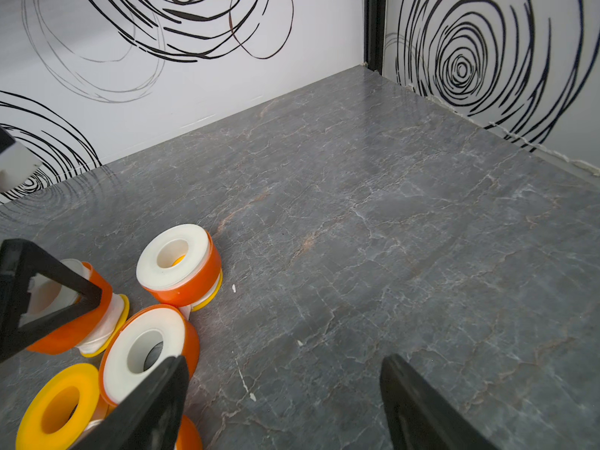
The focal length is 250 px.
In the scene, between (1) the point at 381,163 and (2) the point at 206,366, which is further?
(1) the point at 381,163

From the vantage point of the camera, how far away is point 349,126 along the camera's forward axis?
1.271 feet

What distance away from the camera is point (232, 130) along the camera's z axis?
1.512ft

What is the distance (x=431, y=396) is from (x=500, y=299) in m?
0.165

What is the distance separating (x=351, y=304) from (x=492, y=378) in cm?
9.5

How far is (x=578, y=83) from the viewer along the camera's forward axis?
28.0 cm

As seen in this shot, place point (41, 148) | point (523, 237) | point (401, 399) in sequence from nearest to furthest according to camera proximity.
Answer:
point (401, 399) < point (523, 237) < point (41, 148)

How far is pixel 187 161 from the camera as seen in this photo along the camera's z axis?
0.420 metres

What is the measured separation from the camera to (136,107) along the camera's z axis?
46.8 cm

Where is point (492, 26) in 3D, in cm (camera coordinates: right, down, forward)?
(24.2, -23.4, 33.4)

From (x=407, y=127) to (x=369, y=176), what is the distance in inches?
4.25

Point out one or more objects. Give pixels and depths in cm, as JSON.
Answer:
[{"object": "sixth roll", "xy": [86, 323], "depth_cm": 20.0}]

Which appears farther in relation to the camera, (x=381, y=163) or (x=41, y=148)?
(x=41, y=148)

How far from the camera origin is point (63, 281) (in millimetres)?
176

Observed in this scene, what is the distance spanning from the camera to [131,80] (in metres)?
0.443

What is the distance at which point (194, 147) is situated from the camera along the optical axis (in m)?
0.448

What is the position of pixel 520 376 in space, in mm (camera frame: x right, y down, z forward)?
(135, 87, 166)

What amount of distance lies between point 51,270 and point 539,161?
44.3 cm
